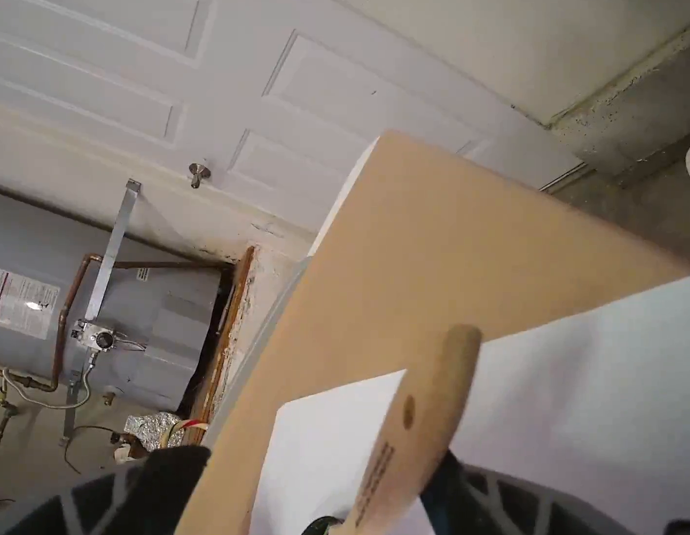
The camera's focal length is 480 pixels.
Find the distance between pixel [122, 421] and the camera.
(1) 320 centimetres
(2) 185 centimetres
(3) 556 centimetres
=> 2
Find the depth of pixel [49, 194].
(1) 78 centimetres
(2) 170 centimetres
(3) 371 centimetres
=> 2
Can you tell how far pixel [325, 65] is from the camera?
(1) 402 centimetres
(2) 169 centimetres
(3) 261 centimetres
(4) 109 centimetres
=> 4
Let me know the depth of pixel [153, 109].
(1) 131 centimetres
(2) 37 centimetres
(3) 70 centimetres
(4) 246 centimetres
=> 1
